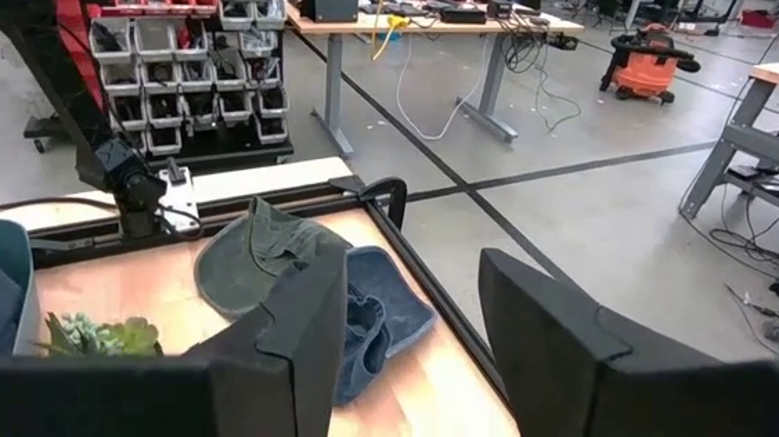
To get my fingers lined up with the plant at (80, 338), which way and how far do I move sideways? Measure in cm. 28.2 centimetres left
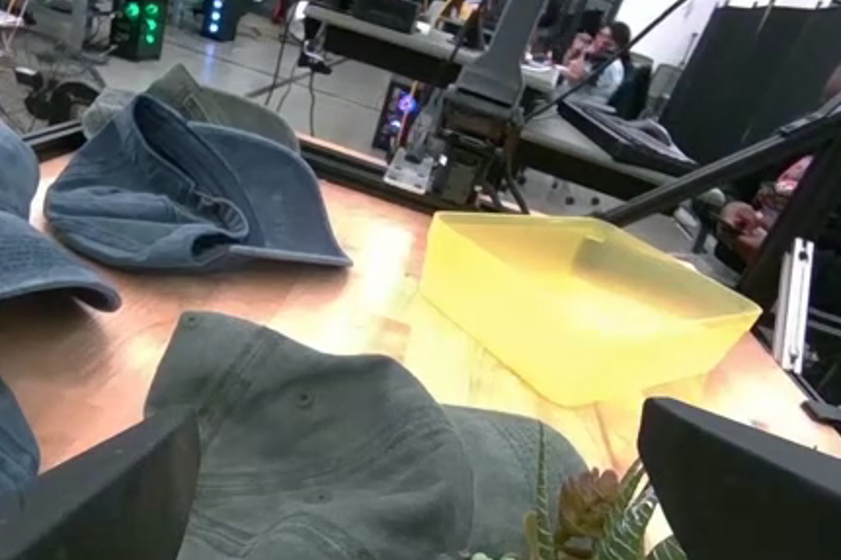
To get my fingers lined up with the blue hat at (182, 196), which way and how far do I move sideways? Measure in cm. 14.6 centimetres left
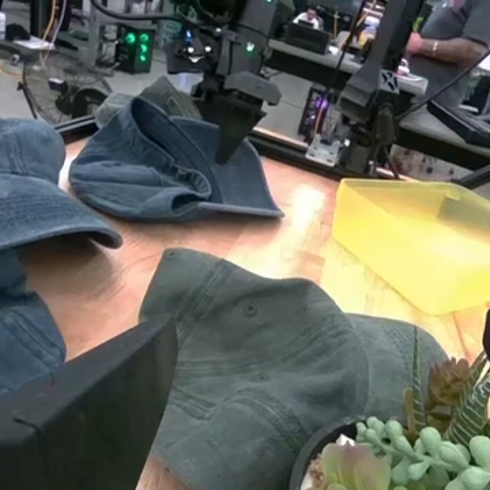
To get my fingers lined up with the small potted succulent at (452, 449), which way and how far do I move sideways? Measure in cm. 4.5 centimetres right
